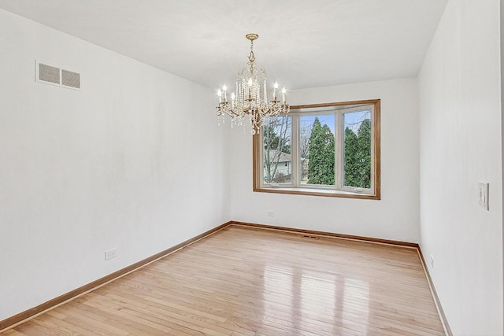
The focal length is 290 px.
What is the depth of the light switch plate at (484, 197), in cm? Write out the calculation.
Edges: (485, 182), (485, 209)
True span ≈ 12.8 cm
Span in the image = 209 - 182 = 27 px
Distance = focal length × true span / span in the image = 290 × 12.8 / 27 = 137.5 cm
